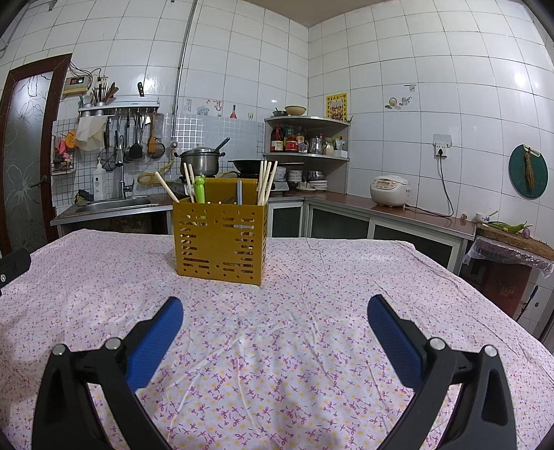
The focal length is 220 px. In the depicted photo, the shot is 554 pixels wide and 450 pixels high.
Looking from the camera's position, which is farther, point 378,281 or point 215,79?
point 215,79

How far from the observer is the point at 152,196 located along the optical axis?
4.180ft

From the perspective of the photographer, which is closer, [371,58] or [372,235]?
[372,235]

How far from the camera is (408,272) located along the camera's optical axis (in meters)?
0.416

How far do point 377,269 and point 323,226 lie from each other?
3.499ft

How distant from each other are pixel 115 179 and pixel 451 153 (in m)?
2.300

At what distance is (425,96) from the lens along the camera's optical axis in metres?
1.188

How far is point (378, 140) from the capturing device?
159.1 centimetres

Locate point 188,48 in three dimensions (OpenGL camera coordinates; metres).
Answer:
(-0.689, 1.400, -1.253)

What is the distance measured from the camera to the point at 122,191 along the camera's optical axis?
116.3 centimetres

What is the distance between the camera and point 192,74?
53.44 inches

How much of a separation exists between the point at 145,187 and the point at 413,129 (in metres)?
1.971

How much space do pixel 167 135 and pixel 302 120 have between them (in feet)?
3.572

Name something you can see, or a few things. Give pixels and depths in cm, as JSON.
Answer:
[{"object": "rice cooker", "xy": [389, 190], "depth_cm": 124.3}]

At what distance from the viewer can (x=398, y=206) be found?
1379 mm

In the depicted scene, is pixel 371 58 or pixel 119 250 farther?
pixel 371 58

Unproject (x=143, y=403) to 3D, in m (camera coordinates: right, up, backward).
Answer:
(-0.114, -0.153, -0.120)

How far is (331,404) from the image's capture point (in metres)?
0.145
